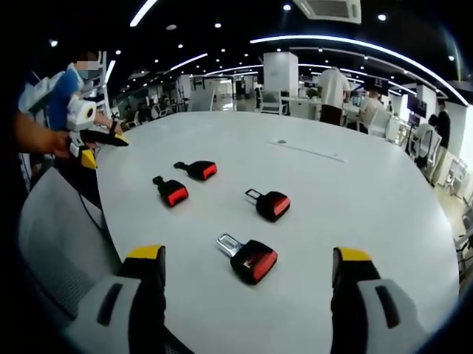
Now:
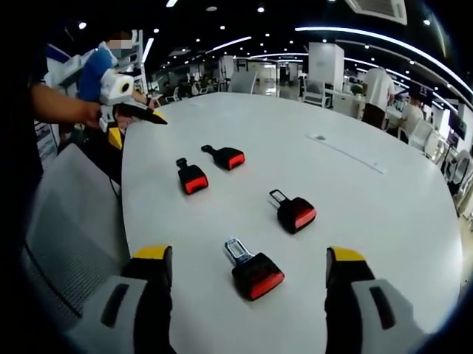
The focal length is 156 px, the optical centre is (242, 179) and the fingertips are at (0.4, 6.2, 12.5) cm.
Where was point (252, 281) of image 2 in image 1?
[251, 264]
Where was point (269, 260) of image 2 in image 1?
[261, 244]
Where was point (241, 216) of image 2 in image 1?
[224, 216]
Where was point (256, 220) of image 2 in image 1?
[238, 216]
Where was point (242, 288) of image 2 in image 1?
[242, 274]
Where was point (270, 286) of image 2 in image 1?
[269, 266]
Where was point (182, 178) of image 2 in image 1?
[163, 193]
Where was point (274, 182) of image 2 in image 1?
[247, 184]
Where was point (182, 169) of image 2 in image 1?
[161, 186]
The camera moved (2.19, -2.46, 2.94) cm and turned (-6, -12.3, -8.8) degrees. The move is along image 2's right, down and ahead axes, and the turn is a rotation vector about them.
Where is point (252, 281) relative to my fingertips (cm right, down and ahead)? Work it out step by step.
Same point in image 1: (251, 264)
Lens distortion: too large to triangulate
Depth by eye ~ 14.2 cm
Right of the camera ~ 1.1 cm
Down from the camera ~ 11.0 cm
Offset = (right, down, depth) - fingertips = (1.1, 11.0, 14.2) - (0.4, 6.2, 12.5) = (0.7, 4.8, 1.7) cm
Would the fingertips close on that exact spot? no
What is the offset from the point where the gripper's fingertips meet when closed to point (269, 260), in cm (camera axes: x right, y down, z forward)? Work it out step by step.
Same point in image 1: (261, 244)
Lens distortion: too large to triangulate
Depth by eye ~ 16.1 cm
Right of the camera ~ 3.1 cm
Down from the camera ~ 9.3 cm
Offset = (right, down, depth) - fingertips = (3.1, 9.3, 16.1) - (0.4, 6.2, 12.5) = (2.7, 3.1, 3.6) cm
Would the fingertips close on that exact spot? no
